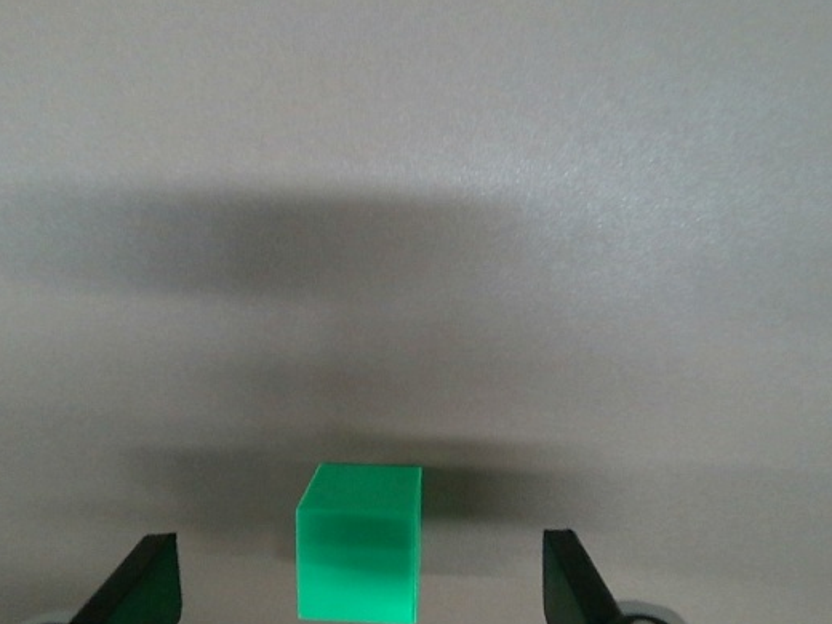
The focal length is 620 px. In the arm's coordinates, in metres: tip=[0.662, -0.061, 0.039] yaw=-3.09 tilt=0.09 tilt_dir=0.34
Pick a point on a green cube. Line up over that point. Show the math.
Green cube: pixel (357, 514)
Where the gripper would land: (367, 518)
Gap right in the image: about -0.003 m
Gap up in the image: about 0.001 m
Image right, in the arm's axes = (cos(yaw), sin(yaw)) = (cos(-3.09), sin(-3.09)) = (-0.999, -0.052)
Image up, in the arm's axes = (-sin(yaw), cos(yaw)) = (0.052, -0.999)
Move = gap right * image right + gap up * image up = -0.003 * (-0.999, -0.052) + 0.001 * (0.052, -0.999) = (0.003, -0.001) m
Goal = tip + move = (0.662, -0.061) + (0.003, -0.001) = (0.665, -0.062) m
Length of the move = sqrt(0.003^2 + (-0.001)^2) = 0.003 m
Lined up before the move (within 0.02 m)? 0.003 < 0.02, so yes
